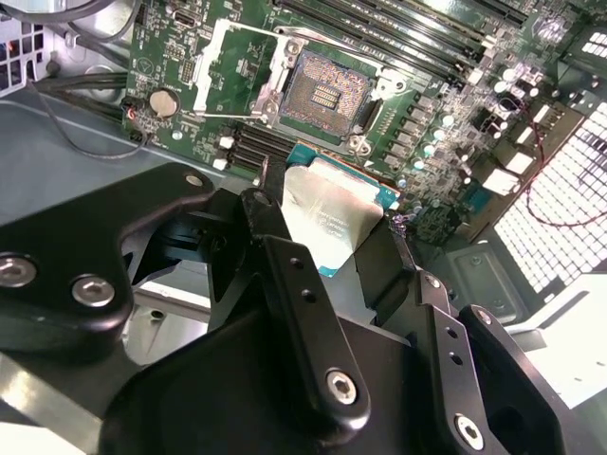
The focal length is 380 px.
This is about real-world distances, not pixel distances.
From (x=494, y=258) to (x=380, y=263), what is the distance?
19.3cm

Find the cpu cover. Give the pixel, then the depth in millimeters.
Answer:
(232,61), 270 millimeters

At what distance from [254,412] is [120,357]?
2.4 centimetres

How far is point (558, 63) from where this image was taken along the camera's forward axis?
264mm

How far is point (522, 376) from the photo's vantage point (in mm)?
93

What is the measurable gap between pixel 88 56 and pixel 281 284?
0.982ft

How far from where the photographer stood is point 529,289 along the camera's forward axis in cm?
25.1

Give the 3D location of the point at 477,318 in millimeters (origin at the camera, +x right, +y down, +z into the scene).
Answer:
(51, 27, 108)

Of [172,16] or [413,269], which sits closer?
[413,269]

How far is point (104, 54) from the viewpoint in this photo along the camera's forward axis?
0.28m

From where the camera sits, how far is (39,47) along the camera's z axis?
269 millimetres

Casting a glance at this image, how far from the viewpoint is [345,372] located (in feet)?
0.21

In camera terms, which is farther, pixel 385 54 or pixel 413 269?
pixel 385 54

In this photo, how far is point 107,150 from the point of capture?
284 millimetres

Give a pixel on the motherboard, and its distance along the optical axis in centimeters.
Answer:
(445, 113), 28.6 centimeters

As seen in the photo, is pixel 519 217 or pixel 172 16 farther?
pixel 519 217

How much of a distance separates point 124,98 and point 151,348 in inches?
9.98

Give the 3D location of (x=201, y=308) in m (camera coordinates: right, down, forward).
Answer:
(-0.056, 0.046, 0.208)

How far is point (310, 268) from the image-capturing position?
88 mm
